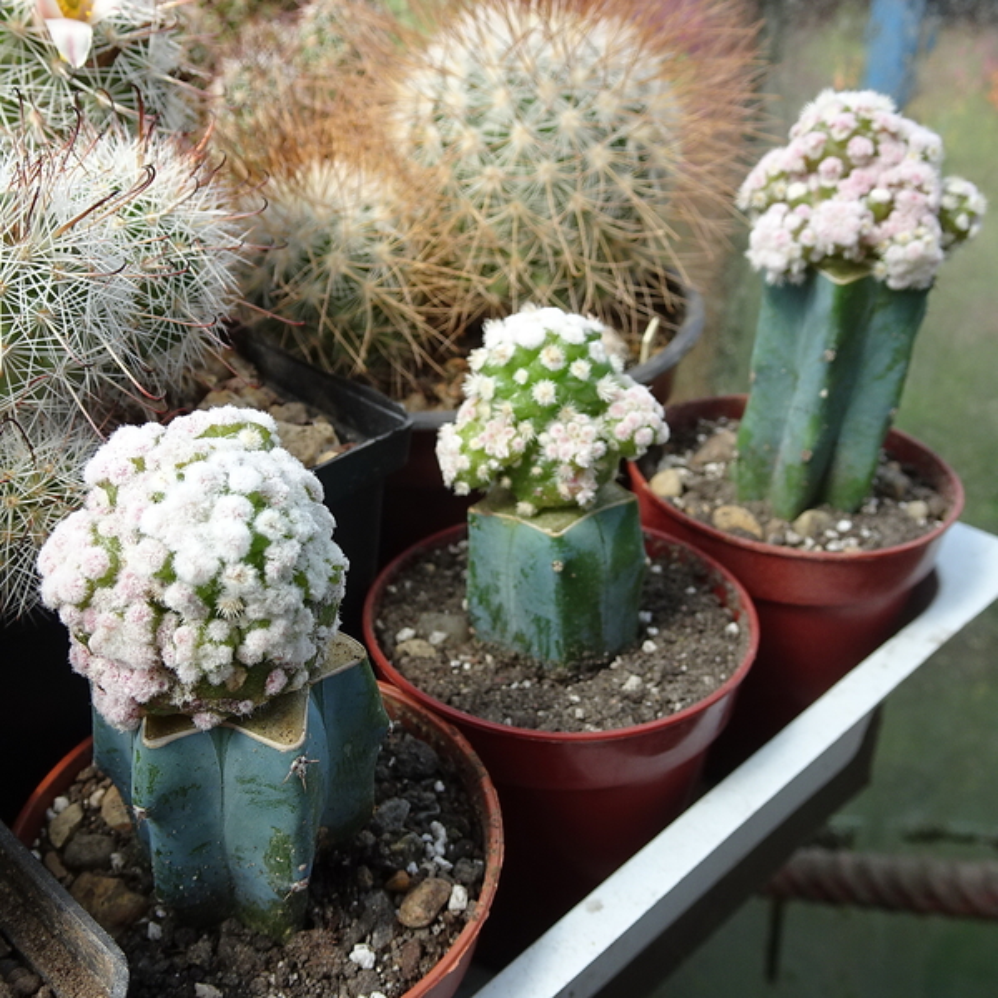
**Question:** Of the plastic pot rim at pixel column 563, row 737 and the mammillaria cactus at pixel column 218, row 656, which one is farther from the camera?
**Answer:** the plastic pot rim

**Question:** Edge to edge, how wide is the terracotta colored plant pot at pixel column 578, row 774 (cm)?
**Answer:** roughly 7.8 centimetres

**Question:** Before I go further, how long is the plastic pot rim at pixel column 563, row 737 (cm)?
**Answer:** roughly 9.0 centimetres

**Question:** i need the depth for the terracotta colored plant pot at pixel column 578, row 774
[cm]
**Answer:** roughly 36.2 centimetres

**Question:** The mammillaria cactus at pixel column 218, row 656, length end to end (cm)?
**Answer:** roughly 9.2 centimetres

